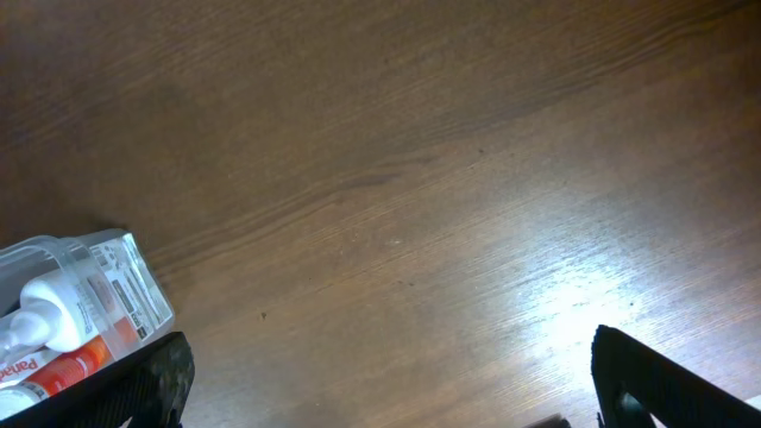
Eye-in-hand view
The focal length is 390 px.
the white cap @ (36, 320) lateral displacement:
left: 9.6 inches
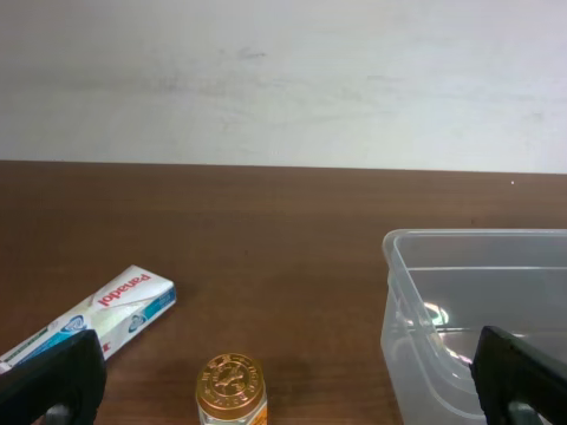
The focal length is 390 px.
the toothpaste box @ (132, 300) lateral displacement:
left: 5.2 inches
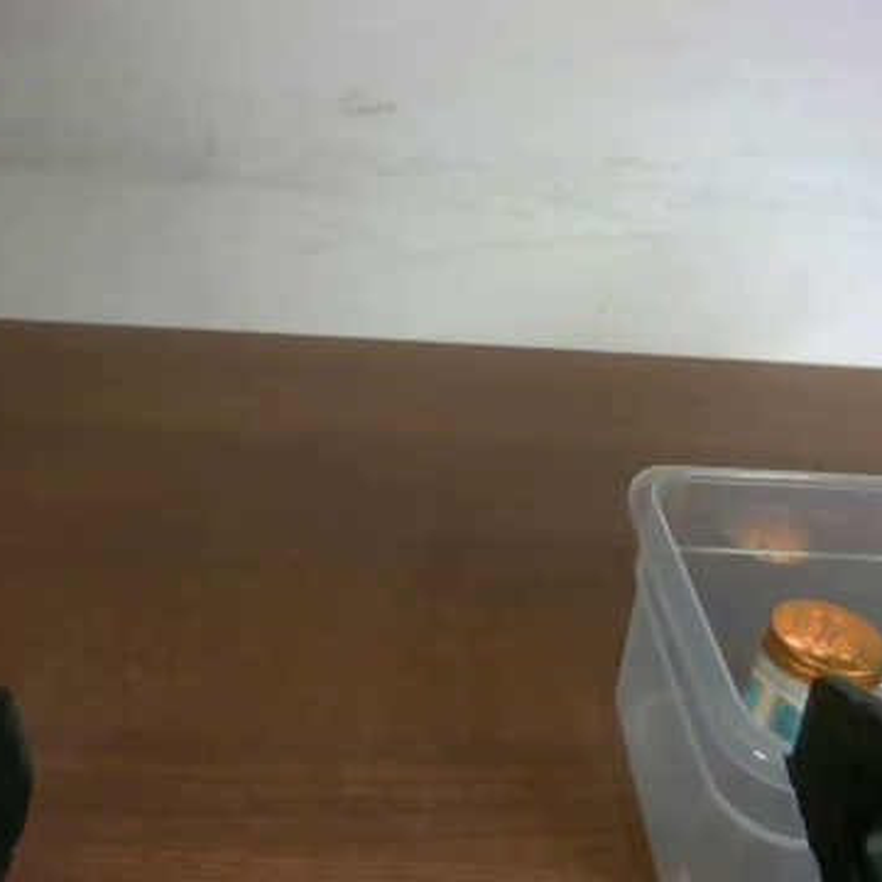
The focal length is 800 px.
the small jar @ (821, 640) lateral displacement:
right: 5.7 inches
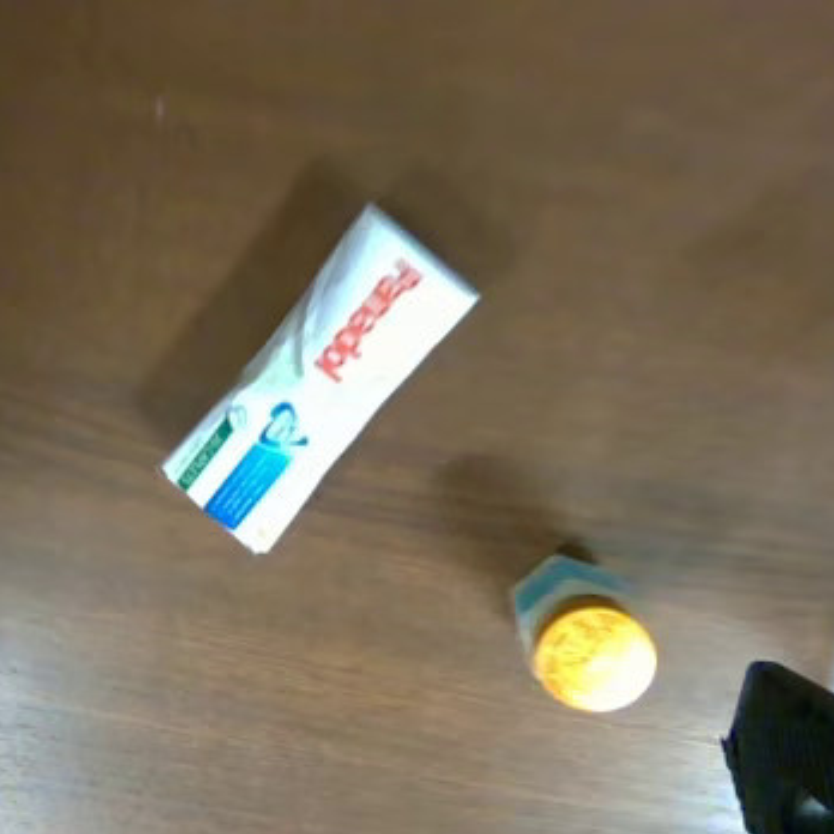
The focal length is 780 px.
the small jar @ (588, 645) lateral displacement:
right: 3.0 inches
